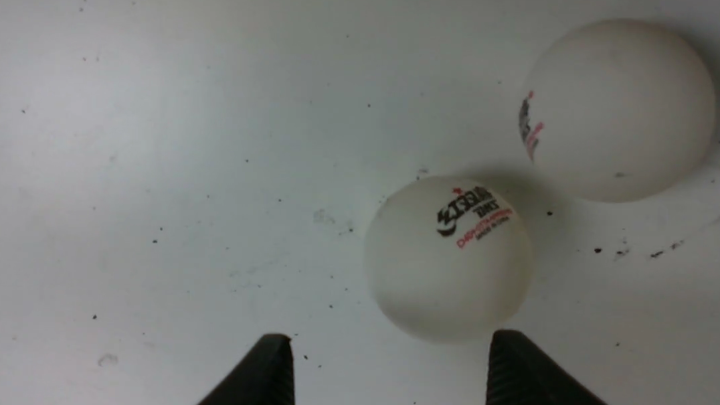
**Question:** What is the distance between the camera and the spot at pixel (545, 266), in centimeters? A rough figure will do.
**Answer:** ~16 centimeters.

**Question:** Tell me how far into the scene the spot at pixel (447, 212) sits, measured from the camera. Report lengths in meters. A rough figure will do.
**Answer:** ~0.13 meters.

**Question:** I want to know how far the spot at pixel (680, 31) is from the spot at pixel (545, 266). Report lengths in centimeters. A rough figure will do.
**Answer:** ~7 centimeters.

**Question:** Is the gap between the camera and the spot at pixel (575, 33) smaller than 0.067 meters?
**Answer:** No.

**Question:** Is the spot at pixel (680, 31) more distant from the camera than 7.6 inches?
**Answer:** No.

